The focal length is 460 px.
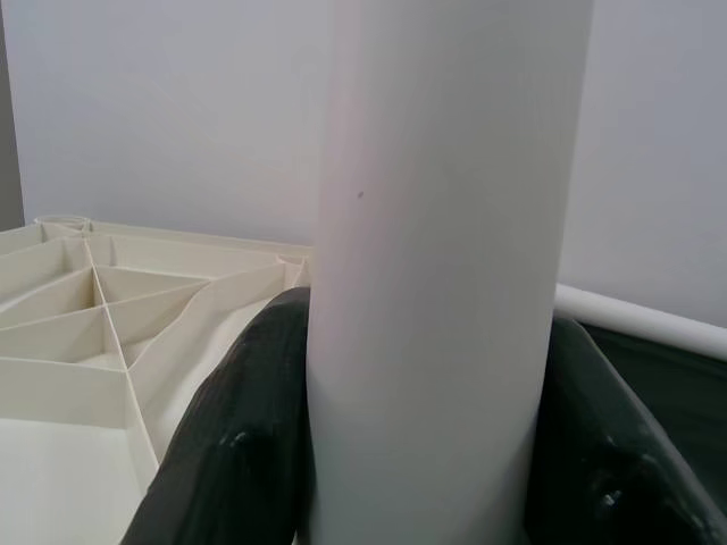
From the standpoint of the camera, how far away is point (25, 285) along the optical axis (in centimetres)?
35.4

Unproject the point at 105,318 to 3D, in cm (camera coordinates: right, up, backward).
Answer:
(-16.2, -3.3, -28.6)

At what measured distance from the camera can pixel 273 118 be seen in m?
0.469

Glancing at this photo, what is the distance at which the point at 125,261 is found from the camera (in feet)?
1.375

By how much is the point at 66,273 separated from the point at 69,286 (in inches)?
2.99

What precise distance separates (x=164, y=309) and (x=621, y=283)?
1.270 ft

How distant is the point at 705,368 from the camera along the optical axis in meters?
0.408

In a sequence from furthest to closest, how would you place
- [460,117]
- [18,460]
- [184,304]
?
[184,304] > [18,460] > [460,117]

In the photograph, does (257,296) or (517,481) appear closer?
(517,481)

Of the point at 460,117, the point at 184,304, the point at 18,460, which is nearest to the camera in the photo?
the point at 460,117

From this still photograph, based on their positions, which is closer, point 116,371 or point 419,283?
point 419,283

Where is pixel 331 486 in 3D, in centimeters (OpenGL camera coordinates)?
(-0.4, -2.9, -6.1)

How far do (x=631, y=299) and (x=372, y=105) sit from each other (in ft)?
1.432

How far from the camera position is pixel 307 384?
0.064 m

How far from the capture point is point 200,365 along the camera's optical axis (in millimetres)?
308

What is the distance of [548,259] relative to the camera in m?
0.060

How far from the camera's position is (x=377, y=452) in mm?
59

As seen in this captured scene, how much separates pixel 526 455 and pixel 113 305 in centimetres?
29.2

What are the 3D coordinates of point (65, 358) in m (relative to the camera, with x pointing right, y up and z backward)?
(-0.181, -0.056, -0.278)

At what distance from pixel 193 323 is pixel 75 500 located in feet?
0.498

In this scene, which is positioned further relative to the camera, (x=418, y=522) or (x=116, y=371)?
(x=116, y=371)

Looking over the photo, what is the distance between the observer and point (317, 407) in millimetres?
62

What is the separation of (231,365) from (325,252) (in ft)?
0.064
